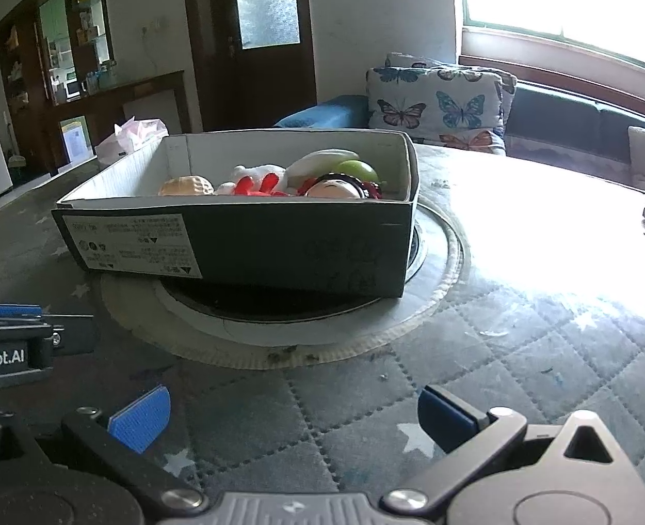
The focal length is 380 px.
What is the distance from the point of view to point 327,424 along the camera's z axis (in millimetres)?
175

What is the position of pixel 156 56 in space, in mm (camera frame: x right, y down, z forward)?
(-1151, -1514, 2294)

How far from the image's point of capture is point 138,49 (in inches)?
90.64

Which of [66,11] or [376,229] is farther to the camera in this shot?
[66,11]

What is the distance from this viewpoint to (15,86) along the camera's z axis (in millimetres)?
3008

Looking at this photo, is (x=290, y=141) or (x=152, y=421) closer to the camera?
(x=152, y=421)

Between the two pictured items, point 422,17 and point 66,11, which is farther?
point 66,11

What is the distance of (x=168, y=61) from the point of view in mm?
2294

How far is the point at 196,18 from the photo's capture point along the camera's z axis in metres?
2.077

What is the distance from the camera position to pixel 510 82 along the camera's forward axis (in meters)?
1.426

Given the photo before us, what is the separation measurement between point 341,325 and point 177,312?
115 millimetres

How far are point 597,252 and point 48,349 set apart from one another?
1.364ft

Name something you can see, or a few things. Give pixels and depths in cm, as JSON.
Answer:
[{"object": "dark cardboard box", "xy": [242, 247], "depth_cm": 25.3}]

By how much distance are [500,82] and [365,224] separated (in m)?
1.575

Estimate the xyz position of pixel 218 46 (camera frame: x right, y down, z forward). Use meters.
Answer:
(-0.695, -1.532, 2.317)

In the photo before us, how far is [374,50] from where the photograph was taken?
1.824 meters

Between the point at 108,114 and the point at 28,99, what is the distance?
1.700 meters

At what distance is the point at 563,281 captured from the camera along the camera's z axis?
0.873 feet
